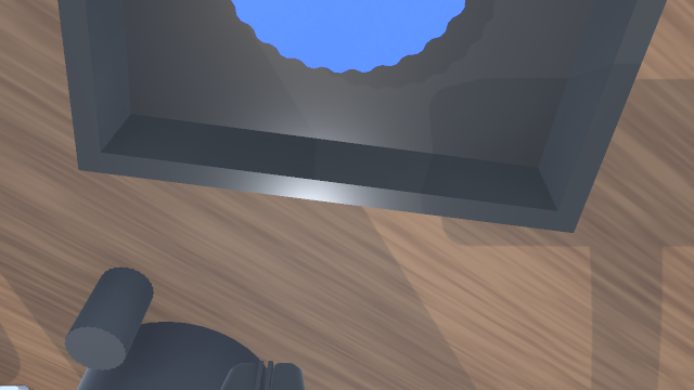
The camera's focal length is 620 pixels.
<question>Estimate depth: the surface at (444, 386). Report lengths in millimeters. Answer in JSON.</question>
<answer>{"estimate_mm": 219}</answer>
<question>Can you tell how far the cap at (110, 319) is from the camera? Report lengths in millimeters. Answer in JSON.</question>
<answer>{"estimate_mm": 177}</answer>
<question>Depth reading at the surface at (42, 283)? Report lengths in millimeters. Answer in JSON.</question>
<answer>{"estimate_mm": 200}</answer>
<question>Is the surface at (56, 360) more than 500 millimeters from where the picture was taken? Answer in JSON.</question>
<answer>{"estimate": false}</answer>
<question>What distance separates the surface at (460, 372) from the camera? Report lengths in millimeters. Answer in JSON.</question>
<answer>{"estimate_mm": 215}</answer>
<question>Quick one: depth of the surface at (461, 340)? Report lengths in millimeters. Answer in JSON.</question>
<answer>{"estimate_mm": 207}</answer>
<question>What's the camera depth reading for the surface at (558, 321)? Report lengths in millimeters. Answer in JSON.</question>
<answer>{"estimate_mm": 201}</answer>
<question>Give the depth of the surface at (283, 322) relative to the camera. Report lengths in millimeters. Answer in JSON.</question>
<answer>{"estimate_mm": 205}</answer>
